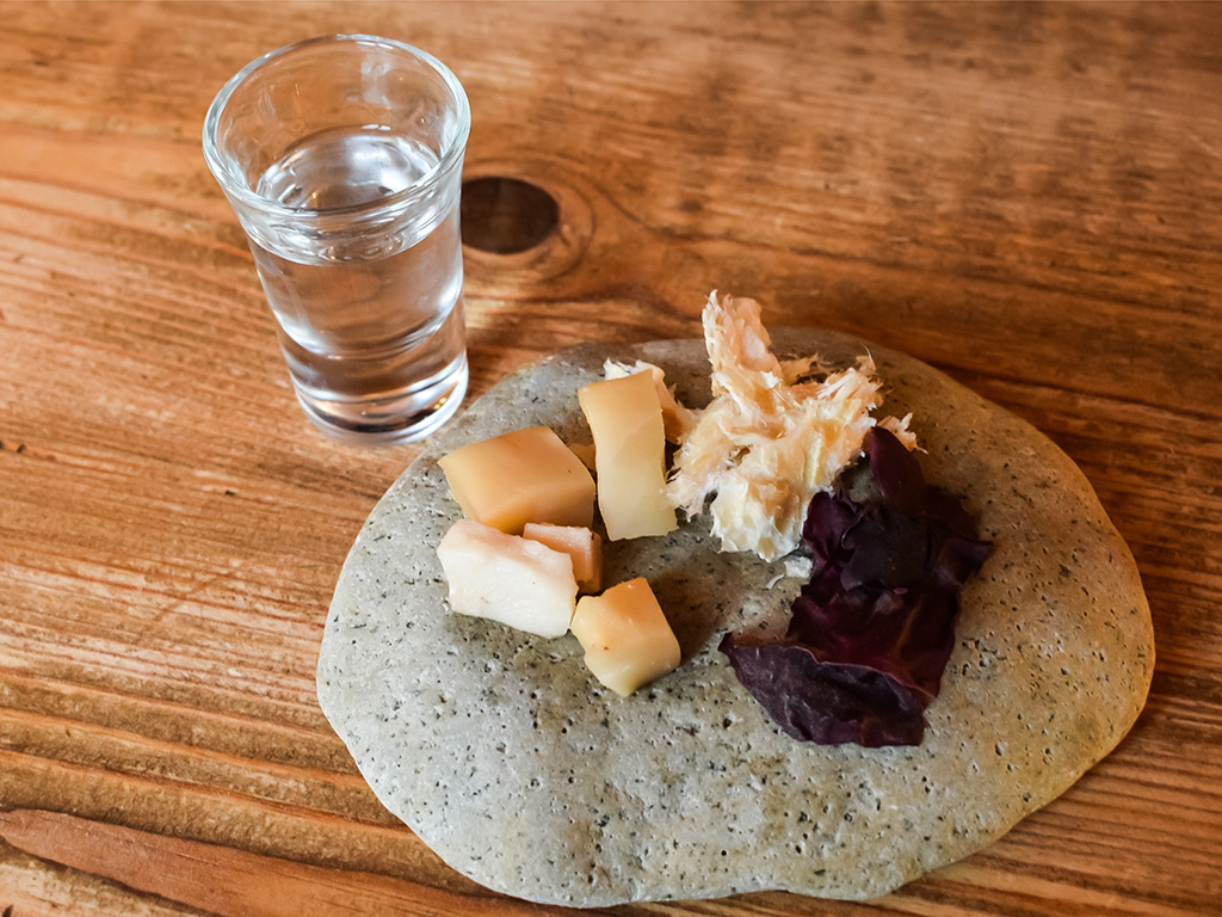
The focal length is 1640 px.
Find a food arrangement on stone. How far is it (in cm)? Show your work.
Position in the image: (733, 625)
Endpoints: (323, 650), (1142, 595)
Apparent size = √((1142 − 323)² + (650 − 595)²) = 821 px
True size ≈ 14.5 cm
Distance = focal length × true size / apparent size = 1640 × 14.5 / 821 = 29.0 cm
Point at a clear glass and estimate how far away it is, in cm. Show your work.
Position in the image: (355, 226)
Endpoints: (318, 39), (395, 439)
Apparent size = √((395 − 318)² + (439 − 39)²) = 407 px
True size ≈ 8.0 cm
Distance = focal length × true size / apparent size = 1640 × 8.0 / 407 = 32.2 cm
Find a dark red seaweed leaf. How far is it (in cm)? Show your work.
Position in the image: (868, 607)
Endpoints: (819, 742), (919, 462)
Apparent size = √((919 − 819)² + (742 − 462)²) = 297 px
True size ≈ 5.2 cm
Distance = focal length × true size / apparent size = 1640 × 5.2 / 297 = 28.7 cm
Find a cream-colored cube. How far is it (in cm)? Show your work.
Position in the image: (628, 455)
Endpoints: (617, 379), (641, 536)
Apparent size = √((641 − 617)² + (536 − 379)²) = 159 px
True size ≈ 2.9 cm
Distance = focal length × true size / apparent size = 1640 × 2.9 / 159 = 29.9 cm
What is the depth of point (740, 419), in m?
0.30
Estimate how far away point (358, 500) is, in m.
0.33
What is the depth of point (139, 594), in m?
0.31
